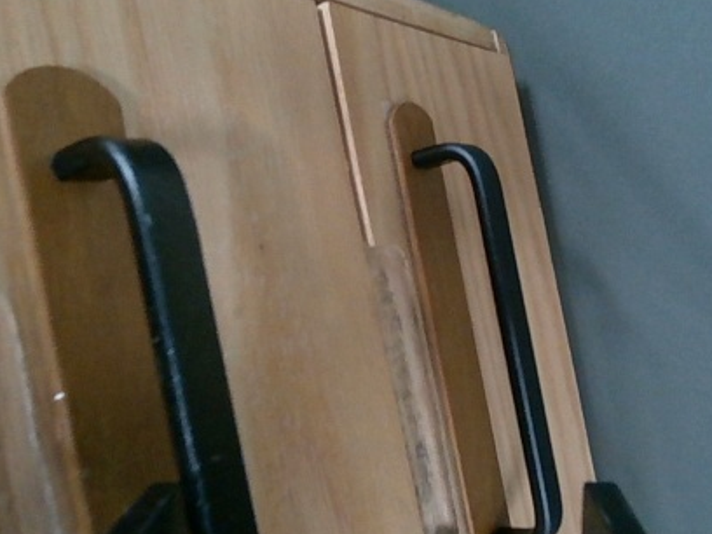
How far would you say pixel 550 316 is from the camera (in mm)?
353

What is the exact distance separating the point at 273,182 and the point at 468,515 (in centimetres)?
15.2

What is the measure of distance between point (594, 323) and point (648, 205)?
0.239ft

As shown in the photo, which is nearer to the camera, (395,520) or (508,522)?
(395,520)

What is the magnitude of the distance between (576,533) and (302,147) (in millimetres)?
243

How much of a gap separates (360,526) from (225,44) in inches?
6.26

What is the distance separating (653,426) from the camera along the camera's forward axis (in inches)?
13.88

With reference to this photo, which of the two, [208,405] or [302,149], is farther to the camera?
[302,149]

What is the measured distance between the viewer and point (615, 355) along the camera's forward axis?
362mm

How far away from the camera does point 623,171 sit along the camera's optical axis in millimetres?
346

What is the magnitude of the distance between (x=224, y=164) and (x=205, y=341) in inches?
2.80

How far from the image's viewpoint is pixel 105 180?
16.5 cm

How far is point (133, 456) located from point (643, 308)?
0.914 feet

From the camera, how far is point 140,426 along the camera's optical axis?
0.539 feet

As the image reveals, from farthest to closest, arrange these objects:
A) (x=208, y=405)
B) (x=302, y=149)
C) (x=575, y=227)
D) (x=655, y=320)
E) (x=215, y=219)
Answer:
(x=575, y=227) → (x=655, y=320) → (x=302, y=149) → (x=215, y=219) → (x=208, y=405)

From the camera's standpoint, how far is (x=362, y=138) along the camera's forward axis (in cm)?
25.3

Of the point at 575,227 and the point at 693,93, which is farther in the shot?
the point at 575,227

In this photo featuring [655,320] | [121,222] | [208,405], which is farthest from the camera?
[655,320]

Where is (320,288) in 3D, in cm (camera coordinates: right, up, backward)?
(-1.1, -0.7, -22.4)

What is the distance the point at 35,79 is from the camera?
163mm

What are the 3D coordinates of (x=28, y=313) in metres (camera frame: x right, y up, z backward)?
(-0.071, -0.010, -0.154)

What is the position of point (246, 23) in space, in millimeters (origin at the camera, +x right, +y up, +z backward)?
(-35, 78, -219)

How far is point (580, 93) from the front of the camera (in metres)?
0.36
